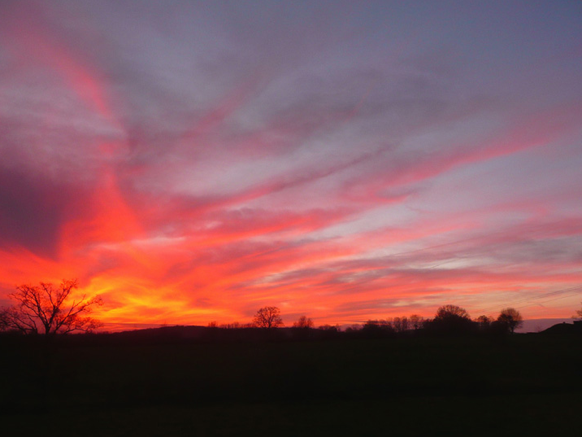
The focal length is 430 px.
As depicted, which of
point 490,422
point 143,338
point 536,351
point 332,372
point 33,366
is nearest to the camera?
point 490,422

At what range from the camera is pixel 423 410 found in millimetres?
23736

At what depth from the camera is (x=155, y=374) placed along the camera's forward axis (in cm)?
3593

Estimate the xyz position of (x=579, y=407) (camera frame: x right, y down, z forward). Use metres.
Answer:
(15.88, 10.40, 23.11)

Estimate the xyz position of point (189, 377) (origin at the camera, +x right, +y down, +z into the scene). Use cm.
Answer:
(-832, 1309, 3488)

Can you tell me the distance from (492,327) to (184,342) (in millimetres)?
44439

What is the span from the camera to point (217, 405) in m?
28.9

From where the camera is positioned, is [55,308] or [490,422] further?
[55,308]

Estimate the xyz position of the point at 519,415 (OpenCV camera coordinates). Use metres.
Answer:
(11.66, 10.05, 21.45)

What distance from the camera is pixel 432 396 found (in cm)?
2973

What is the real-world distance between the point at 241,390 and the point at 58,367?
13.0 m

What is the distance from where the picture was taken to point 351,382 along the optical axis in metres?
34.8

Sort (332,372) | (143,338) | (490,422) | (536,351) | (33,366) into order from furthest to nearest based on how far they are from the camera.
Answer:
(143,338), (536,351), (332,372), (33,366), (490,422)

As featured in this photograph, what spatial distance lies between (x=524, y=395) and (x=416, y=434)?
15.2 m

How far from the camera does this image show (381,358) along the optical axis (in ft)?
143

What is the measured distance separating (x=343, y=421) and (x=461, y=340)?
3671 cm

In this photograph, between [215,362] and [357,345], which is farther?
[357,345]

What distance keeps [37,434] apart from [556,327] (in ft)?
255

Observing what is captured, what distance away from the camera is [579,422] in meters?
18.9

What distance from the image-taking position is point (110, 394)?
3023cm

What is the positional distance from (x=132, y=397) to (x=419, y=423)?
20.6 m

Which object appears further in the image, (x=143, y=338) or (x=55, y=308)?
(x=143, y=338)

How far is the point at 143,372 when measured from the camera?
39.0 metres
